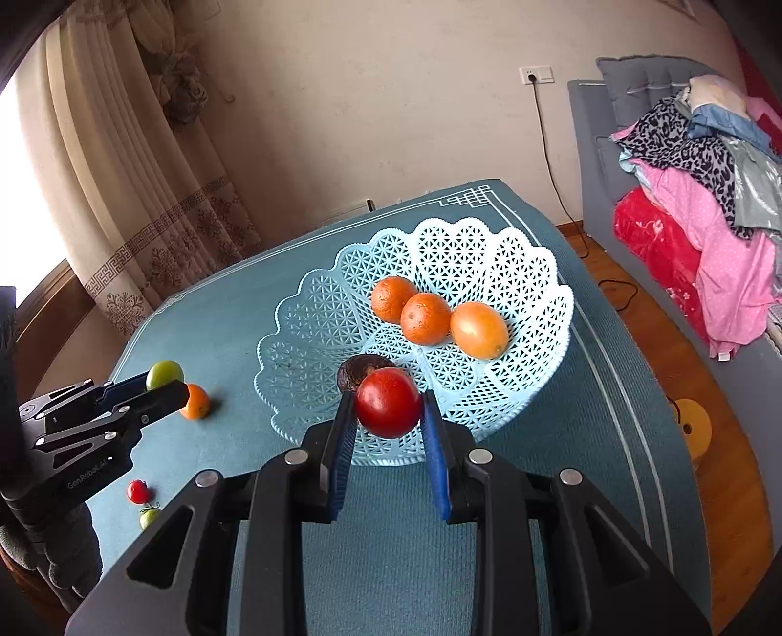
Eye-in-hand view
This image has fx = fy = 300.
width of the big orange located at (424, 323): 3.6 centimetres
width of the small red tomato located at (386, 396): 2.6 centimetres
the green tomato located at (164, 372) z distance from camera: 15.0 centimetres
